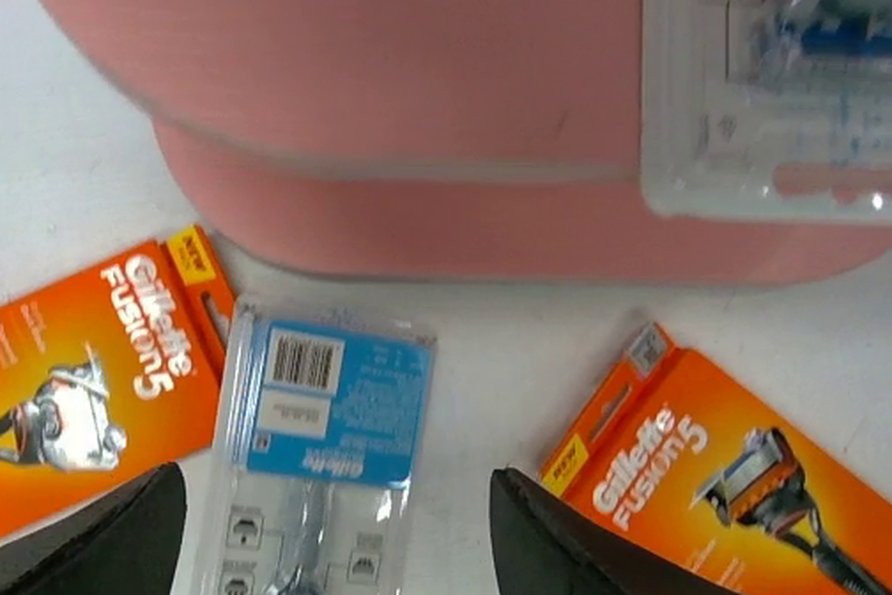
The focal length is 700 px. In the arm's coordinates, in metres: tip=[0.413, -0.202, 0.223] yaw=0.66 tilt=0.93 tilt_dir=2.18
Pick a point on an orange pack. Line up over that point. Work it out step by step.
Orange pack: at (57, 395)
Spot straight below the gripper: (332, 453)
Gap right in the image ≈ -0.129 m
Gap up in the image ≈ 0.025 m
Image right, in the arm's axes = (cos(yaw), sin(yaw)) = (cos(0.66), sin(0.66)) = (0.790, 0.613)
Image up, in the arm's axes = (-sin(yaw), cos(yaw)) = (-0.613, 0.790)
Move = gap right × image right + gap up × image up = -0.129 × (0.790, 0.613) + 0.025 × (-0.613, 0.790) = (-0.117, -0.059) m
New position = tip + move = (0.413, -0.202) + (-0.117, -0.059) = (0.296, -0.261) m
Length of the move = √((-0.117)² + (-0.059)²) = 0.131 m
Lined up before the move (within 0.02 m)? 0.131 ≥ 0.02, so no
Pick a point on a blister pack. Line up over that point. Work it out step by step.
Blister pack: at (301, 551)
Spot straight below the gripper: (332, 453)
Gap right in the image ≈ -0.014 m
Gap up in the image ≈ -0.050 m
Image right, in the arm's axes = (cos(yaw), sin(yaw)) = (cos(0.66), sin(0.66)) = (0.790, 0.613)
Image up, in the arm's axes = (-sin(yaw), cos(yaw)) = (-0.613, 0.790)
Move = gap right × image right + gap up × image up = -0.014 × (0.790, 0.613) + (-0.050) × (-0.613, 0.790) = (0.020, -0.048) m
New position = tip + move = (0.413, -0.202) + (0.020, -0.048) = (0.433, -0.250) m
Length of the move = √(0.020² + (-0.048)²) = 0.052 m
Lined up before the move (within 0.02 m)? 0.052 ≥ 0.02, so no
